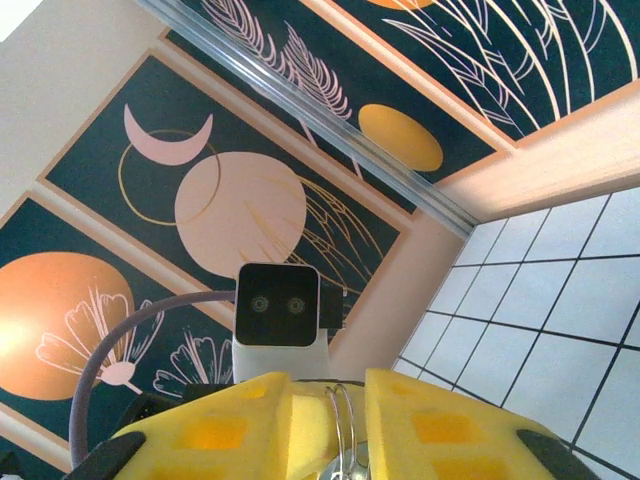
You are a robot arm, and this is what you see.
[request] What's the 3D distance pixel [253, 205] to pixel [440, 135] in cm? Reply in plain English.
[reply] That's roughly 36.5 centimetres.
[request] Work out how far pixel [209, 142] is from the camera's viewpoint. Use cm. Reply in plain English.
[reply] It's 76.7 centimetres away.
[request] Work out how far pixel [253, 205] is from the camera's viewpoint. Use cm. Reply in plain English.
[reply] It's 77.2 centimetres away.
